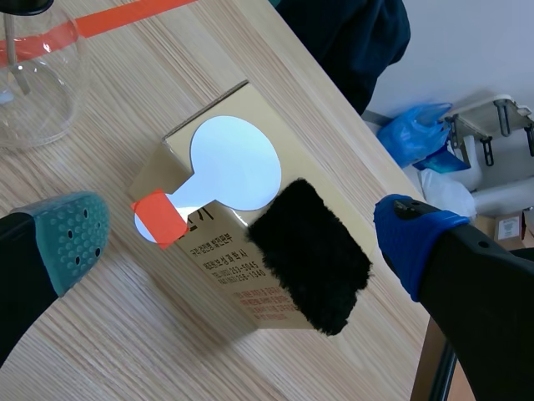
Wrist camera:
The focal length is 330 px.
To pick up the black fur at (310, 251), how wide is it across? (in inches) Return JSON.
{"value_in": 4}
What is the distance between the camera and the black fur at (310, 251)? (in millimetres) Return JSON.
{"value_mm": 222}
